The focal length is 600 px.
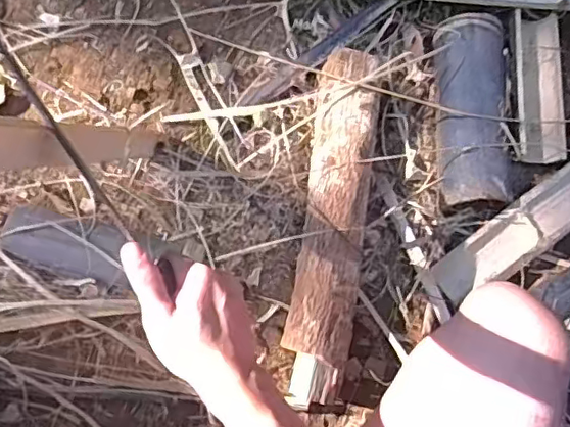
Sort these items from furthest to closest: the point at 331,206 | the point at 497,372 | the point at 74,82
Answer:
the point at 74,82 > the point at 331,206 > the point at 497,372

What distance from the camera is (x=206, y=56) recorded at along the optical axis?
803 mm

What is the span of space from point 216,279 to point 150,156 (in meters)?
0.343

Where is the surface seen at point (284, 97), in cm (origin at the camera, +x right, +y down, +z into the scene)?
(-0.1, -15.2, 77.9)

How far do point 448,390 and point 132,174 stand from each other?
0.471 meters

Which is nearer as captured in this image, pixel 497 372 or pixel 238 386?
pixel 238 386

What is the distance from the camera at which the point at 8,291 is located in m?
0.732

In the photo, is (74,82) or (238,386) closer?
(238,386)

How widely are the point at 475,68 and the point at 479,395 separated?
444 millimetres

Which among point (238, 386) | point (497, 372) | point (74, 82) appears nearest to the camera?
point (238, 386)

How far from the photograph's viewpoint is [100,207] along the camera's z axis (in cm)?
75.9

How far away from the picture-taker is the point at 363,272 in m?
0.771

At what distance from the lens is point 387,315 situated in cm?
76.2

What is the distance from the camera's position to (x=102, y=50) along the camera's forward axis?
803 millimetres

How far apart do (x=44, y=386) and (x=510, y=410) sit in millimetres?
524

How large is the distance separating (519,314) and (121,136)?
432 millimetres

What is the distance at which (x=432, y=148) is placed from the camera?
0.799 meters

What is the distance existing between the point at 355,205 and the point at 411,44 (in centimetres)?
26.2

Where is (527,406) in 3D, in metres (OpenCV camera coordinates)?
(0.192, 0.153, 0.472)

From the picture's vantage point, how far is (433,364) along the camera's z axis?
1.748 feet

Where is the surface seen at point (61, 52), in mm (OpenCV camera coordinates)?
(-299, -216, 798)

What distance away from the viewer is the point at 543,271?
0.772m

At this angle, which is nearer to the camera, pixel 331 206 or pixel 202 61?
pixel 331 206
